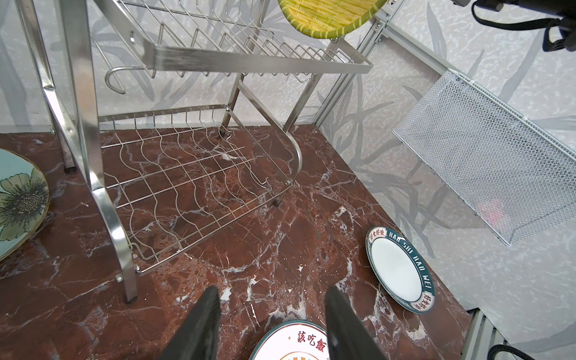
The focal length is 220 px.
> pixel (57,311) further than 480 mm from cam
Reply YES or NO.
NO
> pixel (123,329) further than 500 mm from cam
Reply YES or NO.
NO
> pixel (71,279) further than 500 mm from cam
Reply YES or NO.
NO
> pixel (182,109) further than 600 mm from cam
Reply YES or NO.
NO
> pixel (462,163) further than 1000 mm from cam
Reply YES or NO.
NO
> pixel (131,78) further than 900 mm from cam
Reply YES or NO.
NO
